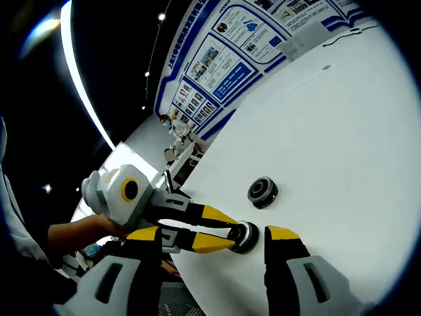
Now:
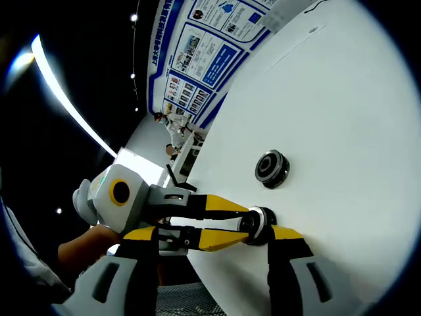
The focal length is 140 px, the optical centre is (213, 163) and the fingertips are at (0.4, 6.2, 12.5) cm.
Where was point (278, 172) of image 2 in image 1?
[267, 195]
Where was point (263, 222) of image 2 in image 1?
[248, 234]
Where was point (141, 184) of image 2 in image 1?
[148, 185]
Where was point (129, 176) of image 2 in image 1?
[139, 177]
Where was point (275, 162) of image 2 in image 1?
[266, 187]
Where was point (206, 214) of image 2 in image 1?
[201, 221]
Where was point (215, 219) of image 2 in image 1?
[207, 227]
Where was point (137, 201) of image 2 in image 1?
[141, 200]
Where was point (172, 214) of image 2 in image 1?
[170, 217]
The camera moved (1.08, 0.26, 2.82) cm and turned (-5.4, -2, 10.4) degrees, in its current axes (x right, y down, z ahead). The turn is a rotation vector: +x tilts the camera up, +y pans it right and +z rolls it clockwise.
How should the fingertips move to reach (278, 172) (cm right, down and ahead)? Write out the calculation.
In image 1: (267, 195)
Lens distortion: small
With the camera's turn undone = (267, 195) rotated by (5.4, 2, -10.4) degrees = (276, 171)
Parallax in x = 276 - 278 = -2 px, too small to triangulate
Depth ≈ 13.7 cm
Right of the camera ≈ 7.0 cm
Down from the camera ≈ 1.0 cm
Offset = (right, down, depth) - fingertips = (7.0, 1.0, 13.7) - (0.4, 6.2, 12.5) = (6.6, -5.2, 1.2) cm
Would closing now pinch that exact spot? no
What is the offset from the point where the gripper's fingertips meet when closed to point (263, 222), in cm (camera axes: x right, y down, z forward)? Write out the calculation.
In image 1: (248, 234)
Lens distortion: too large to triangulate
Depth ≈ 11.8 cm
Right of the camera ≈ 4.8 cm
Down from the camera ≈ 5.6 cm
Offset = (right, down, depth) - fingertips = (4.8, 5.6, 11.8) - (0.4, 6.2, 12.5) = (4.4, -0.6, -0.7) cm
Would closing now pinch that exact spot? maybe
